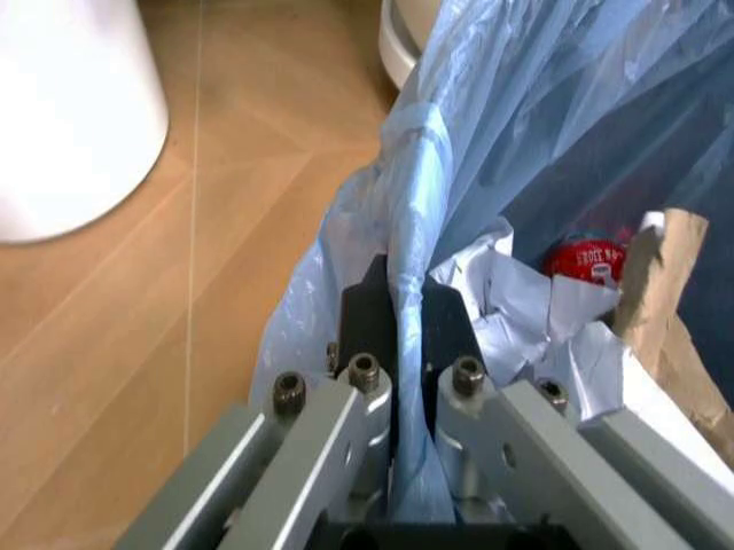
Camera distance of pixel (x=624, y=73)?
16.3 centimetres
Is distance camera to pixel (x=521, y=124) smaller than 11 centimetres?
no
Point to the red wrapper, then give the depth in centimetres.
(x=587, y=259), 22.5 centimetres
